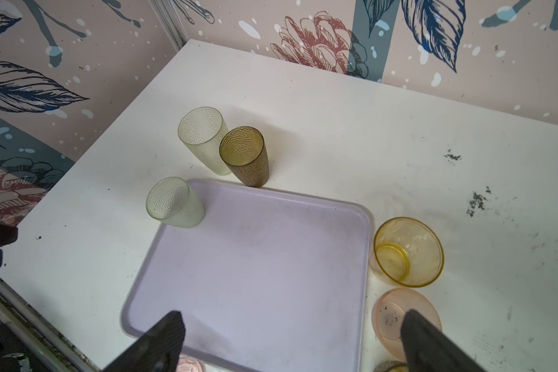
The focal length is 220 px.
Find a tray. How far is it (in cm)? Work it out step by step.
Location: (262, 276)
Opposite edges: (141, 266), (363, 305)
Apparent size = sqrt((363 - 141)**2 + (305 - 266)**2) = 225 px
True size ~ 38.4 cm
Distance from the camera = focal length * true size / apparent size = 220 * 38.4 / 225 = 37.5 cm
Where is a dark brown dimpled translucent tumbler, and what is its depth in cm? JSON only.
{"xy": [242, 147], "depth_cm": 42.3}
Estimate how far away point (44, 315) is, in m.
0.39
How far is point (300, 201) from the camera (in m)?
0.42
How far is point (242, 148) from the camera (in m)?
0.42
